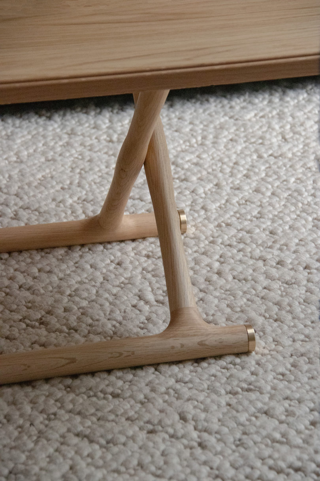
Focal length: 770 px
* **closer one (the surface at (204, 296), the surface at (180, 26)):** The surface at (180, 26).
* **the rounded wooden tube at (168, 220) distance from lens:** 114 centimetres.
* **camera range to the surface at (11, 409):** 106 centimetres.
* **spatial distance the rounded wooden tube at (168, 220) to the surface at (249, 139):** 43 centimetres.
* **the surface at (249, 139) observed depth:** 150 centimetres.
